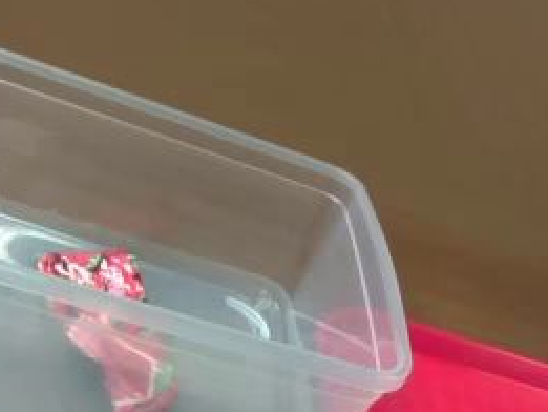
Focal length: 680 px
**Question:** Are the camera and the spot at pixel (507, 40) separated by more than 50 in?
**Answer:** No

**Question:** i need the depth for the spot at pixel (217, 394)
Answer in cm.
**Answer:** Looks like 25.0 cm.

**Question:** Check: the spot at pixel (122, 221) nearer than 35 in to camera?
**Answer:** Yes

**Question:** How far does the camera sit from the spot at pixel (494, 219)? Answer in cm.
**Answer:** Close to 66.9 cm.

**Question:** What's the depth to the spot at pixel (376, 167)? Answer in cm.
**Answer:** 63.6 cm or so.

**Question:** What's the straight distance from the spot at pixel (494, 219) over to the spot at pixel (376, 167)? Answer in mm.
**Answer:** I get 133 mm.

